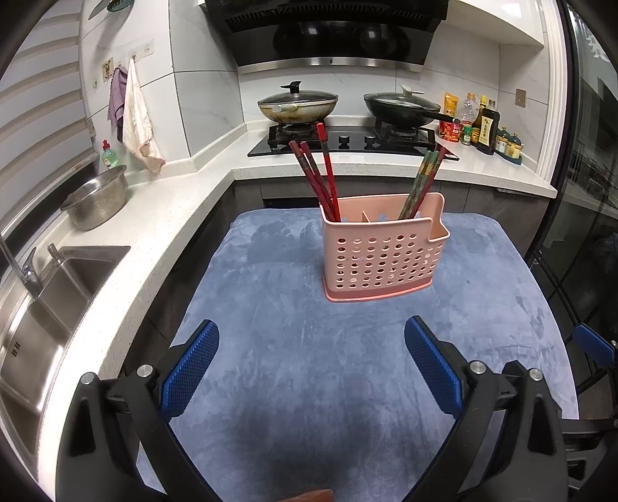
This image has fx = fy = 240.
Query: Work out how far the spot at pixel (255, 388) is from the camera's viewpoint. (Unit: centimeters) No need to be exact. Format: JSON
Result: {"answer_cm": 26}
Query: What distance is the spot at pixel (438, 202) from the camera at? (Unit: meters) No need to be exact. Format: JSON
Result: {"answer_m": 0.32}
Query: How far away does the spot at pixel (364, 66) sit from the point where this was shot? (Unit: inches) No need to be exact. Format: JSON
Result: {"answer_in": 34}
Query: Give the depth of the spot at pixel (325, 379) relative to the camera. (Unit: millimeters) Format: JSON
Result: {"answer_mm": 271}
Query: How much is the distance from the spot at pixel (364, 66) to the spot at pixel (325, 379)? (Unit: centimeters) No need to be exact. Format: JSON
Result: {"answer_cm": 125}
